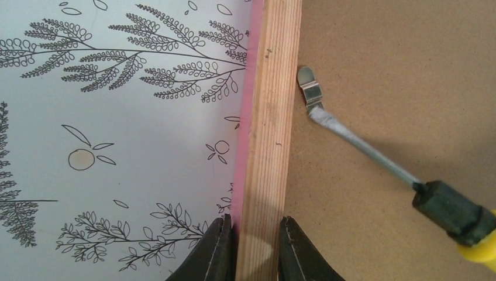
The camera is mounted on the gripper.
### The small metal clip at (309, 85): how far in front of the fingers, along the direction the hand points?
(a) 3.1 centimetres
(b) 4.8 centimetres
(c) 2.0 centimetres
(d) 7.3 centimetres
a

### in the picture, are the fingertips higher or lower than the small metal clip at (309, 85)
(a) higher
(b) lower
b

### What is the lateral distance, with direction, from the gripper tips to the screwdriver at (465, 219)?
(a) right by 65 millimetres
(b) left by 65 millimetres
a

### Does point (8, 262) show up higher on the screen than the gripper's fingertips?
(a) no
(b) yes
a

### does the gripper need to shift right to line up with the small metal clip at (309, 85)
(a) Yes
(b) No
a

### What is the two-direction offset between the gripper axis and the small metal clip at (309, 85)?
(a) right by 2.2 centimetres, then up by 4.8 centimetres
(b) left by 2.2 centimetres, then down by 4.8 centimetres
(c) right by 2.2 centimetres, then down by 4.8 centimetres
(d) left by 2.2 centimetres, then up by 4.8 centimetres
a

